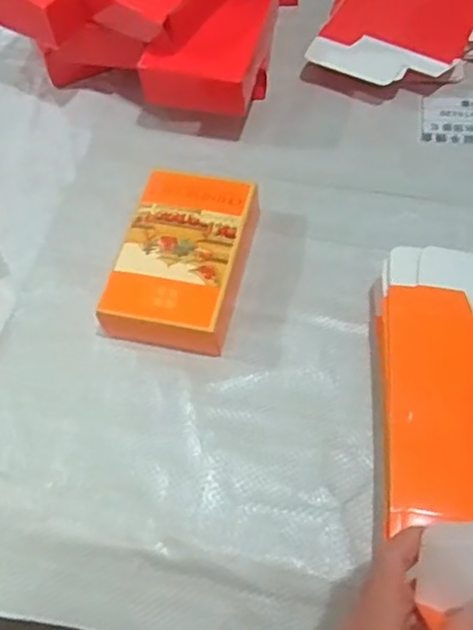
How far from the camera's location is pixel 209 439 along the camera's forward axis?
524 mm

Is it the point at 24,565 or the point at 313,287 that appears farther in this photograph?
the point at 313,287

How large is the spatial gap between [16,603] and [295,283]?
1.076 feet

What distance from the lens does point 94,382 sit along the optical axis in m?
0.556

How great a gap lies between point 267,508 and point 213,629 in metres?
0.092

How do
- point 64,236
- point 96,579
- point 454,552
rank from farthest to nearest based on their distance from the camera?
point 64,236 → point 96,579 → point 454,552

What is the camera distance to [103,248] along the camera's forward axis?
2.036 ft

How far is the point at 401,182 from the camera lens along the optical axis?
63.5 centimetres

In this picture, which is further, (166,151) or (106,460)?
(166,151)

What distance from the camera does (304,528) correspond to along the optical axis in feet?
1.602

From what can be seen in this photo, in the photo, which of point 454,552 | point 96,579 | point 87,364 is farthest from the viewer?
point 87,364

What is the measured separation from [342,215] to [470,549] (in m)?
0.342

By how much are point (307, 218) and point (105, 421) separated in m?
0.263

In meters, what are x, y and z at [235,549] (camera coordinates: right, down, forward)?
(0.000, 0.170, 0.488)

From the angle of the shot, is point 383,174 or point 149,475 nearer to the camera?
point 149,475

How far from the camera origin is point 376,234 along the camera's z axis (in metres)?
0.610

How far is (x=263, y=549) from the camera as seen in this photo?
19.12 inches

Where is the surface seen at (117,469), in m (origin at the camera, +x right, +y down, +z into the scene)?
(-0.091, 0.119, 0.520)

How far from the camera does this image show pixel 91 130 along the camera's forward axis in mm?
695

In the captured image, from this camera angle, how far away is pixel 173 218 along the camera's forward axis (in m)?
0.572

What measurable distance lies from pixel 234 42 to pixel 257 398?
1.090 feet

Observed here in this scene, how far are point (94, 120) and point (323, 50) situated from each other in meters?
0.257

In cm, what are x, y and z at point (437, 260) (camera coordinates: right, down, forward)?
(16.4, -4.5, 52.7)
